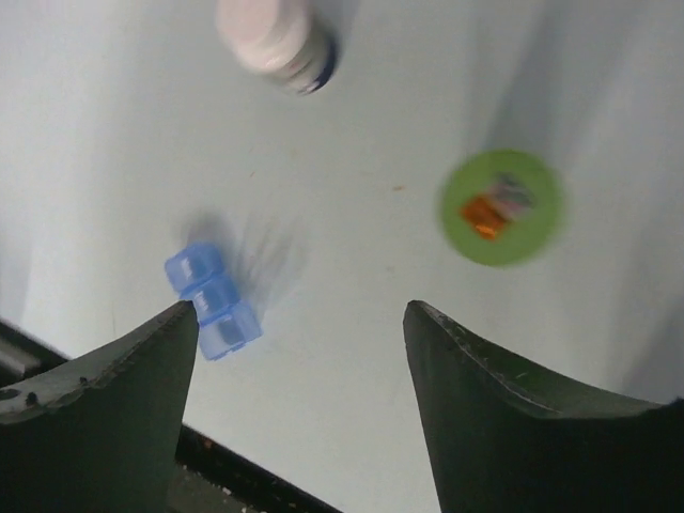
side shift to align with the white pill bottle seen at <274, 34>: left: 15 mm
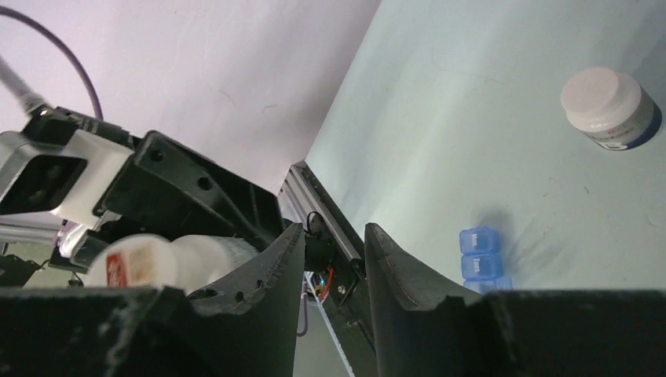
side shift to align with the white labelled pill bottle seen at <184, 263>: left: 71 mm
